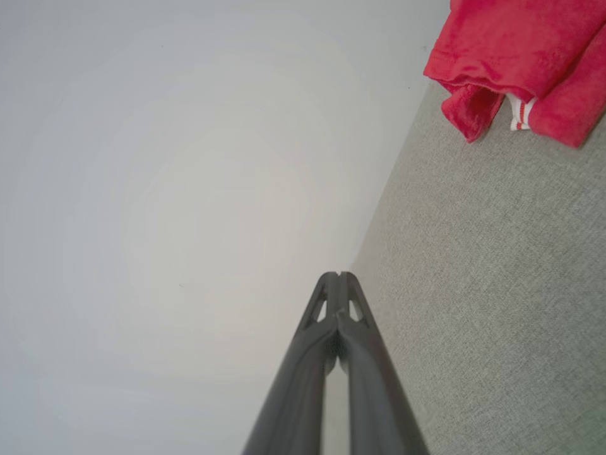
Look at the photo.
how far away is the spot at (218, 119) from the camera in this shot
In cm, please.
~53.6 centimetres
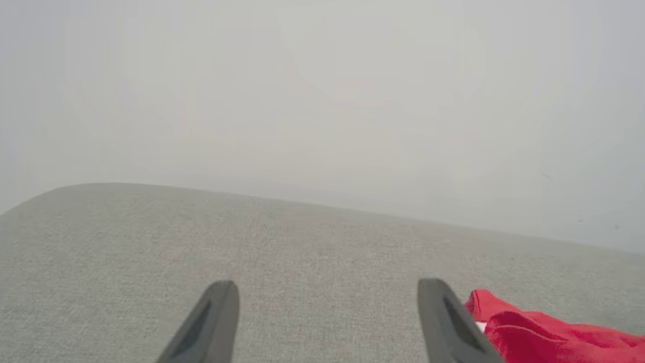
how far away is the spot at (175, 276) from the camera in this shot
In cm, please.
~35.4 centimetres
